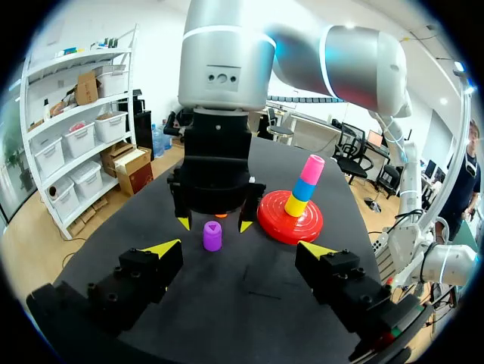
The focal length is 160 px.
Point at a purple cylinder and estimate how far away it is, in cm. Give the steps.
Location: (213, 236)
Edges: (203, 236), (223, 236)
Apparent span = 223 - 203 = 20 px
True span ≈ 3.9 cm
Depth = focal length * true span / apparent span = 160 * 3.9 / 20 = 31.2 cm
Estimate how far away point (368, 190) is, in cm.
237.4
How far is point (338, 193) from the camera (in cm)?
57.0
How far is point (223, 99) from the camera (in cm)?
12.3
